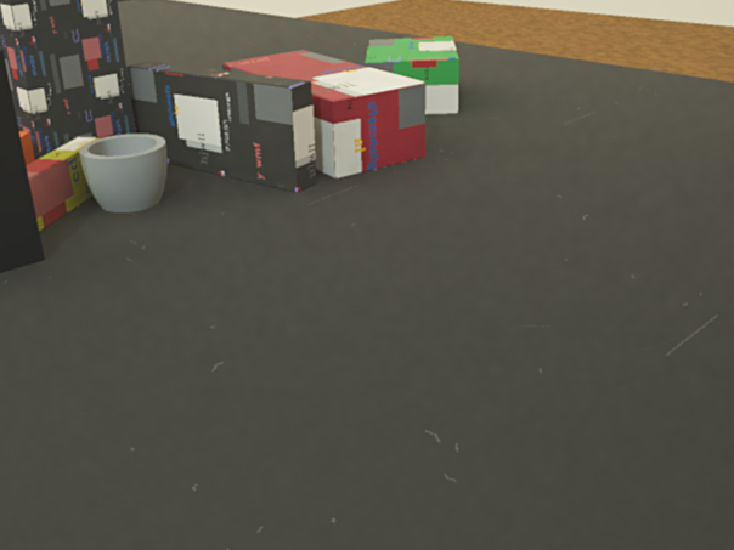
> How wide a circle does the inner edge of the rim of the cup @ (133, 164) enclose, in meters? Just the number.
0.041
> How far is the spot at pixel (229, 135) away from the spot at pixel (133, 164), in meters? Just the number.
0.077
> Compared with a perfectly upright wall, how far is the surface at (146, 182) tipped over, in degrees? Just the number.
11
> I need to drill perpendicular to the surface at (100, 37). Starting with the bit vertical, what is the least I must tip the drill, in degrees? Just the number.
90
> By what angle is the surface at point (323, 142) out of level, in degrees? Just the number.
90
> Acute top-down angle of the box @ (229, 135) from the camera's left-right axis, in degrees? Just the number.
36
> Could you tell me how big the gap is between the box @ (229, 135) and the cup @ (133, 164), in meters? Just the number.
0.040
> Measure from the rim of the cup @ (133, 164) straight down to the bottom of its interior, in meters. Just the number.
0.033
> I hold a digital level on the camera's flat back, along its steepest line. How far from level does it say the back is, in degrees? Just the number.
65
